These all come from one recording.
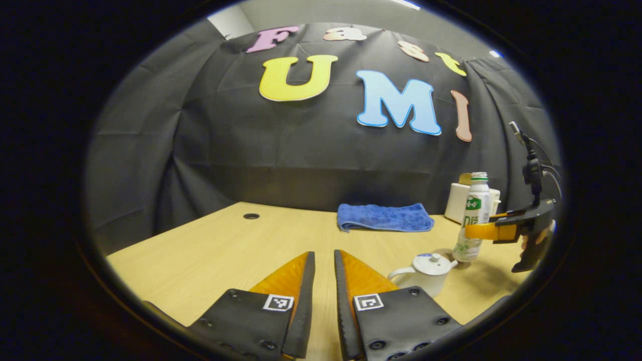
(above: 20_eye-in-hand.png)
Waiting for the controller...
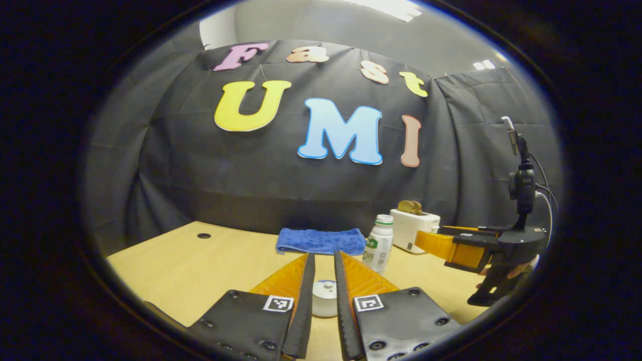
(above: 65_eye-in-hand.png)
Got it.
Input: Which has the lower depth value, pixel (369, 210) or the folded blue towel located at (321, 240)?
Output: The folded blue towel located at (321, 240)
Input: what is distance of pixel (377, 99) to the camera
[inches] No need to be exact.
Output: About 29 in
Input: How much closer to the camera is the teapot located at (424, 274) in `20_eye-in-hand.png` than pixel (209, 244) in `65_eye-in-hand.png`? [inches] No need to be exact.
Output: 11 in
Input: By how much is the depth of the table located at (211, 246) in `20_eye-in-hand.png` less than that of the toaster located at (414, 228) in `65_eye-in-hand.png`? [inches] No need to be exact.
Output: 9 in
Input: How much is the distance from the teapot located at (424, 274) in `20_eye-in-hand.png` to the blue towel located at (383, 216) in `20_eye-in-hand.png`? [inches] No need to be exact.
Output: About 15 in
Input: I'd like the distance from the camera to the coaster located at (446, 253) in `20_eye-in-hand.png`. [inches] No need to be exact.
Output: About 10 in
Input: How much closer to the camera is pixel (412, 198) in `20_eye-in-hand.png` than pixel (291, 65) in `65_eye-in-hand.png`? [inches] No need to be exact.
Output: 4 in
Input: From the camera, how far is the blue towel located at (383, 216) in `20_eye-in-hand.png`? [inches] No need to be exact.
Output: About 20 in
